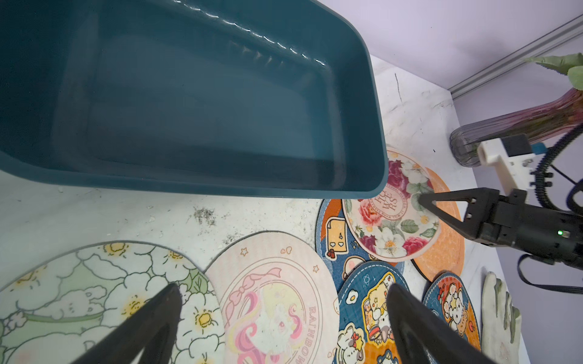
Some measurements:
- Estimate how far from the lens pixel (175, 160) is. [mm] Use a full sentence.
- The distance from the camera to pixel (175, 160) is 207mm.
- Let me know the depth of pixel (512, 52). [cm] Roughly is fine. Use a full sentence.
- Pixel (512, 52) is at a depth of 52cm.
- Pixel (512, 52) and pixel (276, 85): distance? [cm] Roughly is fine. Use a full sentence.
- The straight-line distance between pixel (512, 52) and pixel (276, 85) is 66cm.
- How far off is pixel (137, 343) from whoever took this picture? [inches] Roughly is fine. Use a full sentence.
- Seen from the camera, pixel (137, 343) lies at a depth of 3in.
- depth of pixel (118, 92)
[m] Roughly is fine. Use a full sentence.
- Looking through the camera, pixel (118, 92) is about 0.20m away.
